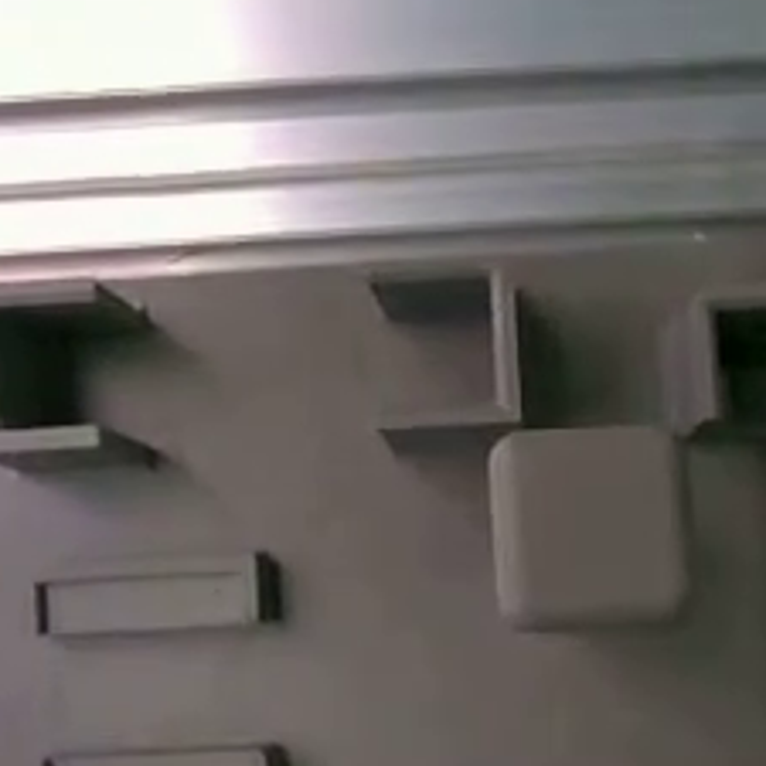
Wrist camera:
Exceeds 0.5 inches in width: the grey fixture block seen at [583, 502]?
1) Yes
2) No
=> 1
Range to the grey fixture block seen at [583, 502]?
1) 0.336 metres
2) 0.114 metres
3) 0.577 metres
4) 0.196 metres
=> 4
